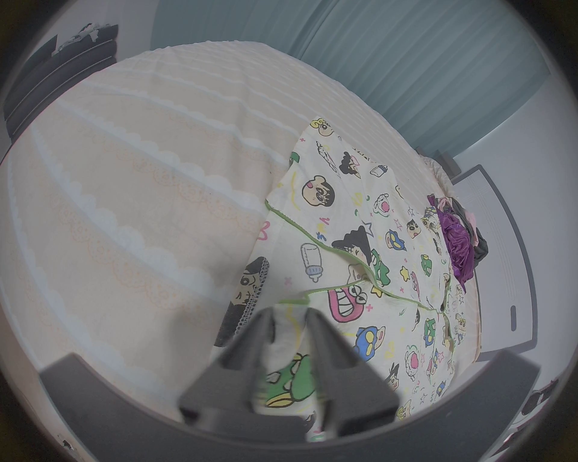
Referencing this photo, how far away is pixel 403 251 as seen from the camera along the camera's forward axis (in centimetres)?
20.5

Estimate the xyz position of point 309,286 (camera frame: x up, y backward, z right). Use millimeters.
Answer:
(-45, -121, 17)

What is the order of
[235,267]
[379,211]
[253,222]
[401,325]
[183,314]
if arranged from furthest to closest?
[379,211] → [401,325] → [253,222] → [235,267] → [183,314]

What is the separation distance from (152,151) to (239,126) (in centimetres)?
10.5

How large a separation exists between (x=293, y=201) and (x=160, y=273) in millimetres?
125

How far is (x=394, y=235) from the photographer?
21.6 cm

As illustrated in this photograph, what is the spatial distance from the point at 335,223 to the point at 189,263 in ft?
0.45

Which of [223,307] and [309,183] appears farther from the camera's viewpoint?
[309,183]

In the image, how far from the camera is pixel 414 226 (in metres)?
0.26

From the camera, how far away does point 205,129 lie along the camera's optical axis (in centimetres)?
14.3

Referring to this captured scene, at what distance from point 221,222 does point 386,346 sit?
210mm

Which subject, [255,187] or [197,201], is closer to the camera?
[197,201]

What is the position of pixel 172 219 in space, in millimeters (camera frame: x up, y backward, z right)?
(8, -99, -85)

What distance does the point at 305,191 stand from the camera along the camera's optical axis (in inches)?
6.41

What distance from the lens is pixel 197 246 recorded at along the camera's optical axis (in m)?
0.10

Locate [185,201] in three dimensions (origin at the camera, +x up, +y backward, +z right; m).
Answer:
(0.023, -0.108, -0.080)

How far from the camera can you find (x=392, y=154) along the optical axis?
44.4 cm

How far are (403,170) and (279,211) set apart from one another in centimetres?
52.2

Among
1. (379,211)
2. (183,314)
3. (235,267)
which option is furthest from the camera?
(379,211)

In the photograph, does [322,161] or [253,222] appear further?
[322,161]

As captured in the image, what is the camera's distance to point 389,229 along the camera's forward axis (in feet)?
0.70

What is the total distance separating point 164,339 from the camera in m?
0.07

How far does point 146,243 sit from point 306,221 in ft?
0.43
